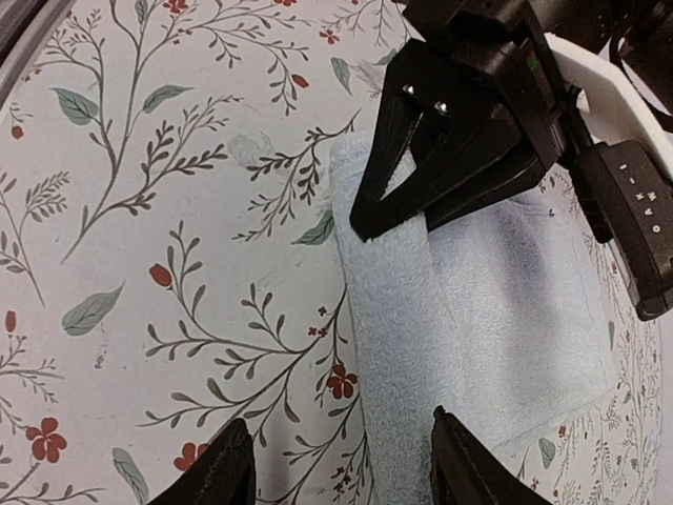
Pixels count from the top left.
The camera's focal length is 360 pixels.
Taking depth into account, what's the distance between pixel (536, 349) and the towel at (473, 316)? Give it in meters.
0.058

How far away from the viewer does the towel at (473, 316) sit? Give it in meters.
0.177

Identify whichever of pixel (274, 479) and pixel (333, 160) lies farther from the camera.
pixel (333, 160)

